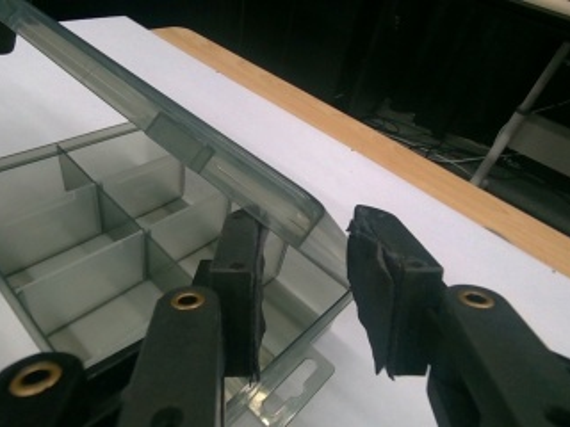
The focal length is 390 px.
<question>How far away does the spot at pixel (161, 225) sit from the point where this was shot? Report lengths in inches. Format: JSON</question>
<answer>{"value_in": 8.2}</answer>
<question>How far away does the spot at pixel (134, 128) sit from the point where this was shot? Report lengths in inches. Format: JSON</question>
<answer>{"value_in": 10.8}</answer>
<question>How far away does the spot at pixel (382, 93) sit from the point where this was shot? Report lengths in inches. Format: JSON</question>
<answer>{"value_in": 76.7}</answer>
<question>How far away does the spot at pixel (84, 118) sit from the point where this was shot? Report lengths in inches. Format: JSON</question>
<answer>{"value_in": 13.3}</answer>
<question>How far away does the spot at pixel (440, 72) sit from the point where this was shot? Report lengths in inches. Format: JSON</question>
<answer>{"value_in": 74.4}</answer>
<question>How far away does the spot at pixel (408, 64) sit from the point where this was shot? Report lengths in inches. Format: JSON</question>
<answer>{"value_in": 76.9}</answer>
